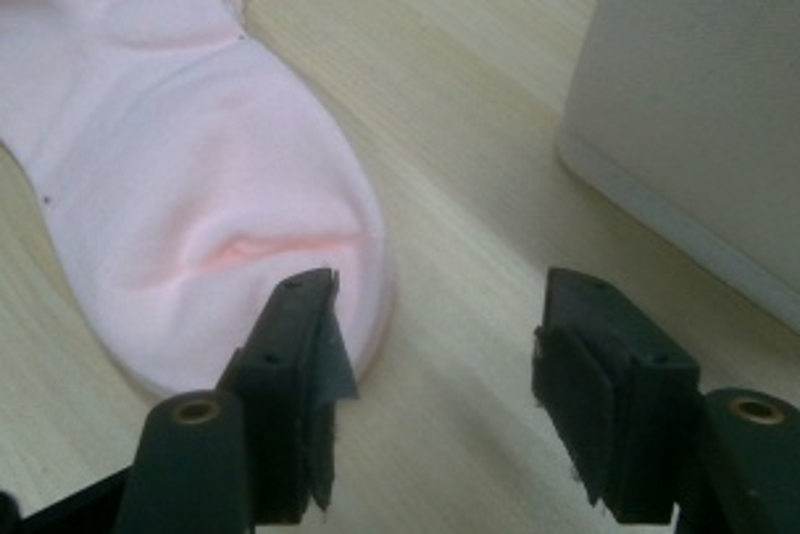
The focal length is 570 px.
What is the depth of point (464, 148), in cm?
16.7
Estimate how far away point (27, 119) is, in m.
0.180
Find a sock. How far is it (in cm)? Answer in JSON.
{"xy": [180, 148], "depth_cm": 15.0}
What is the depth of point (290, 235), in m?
0.134
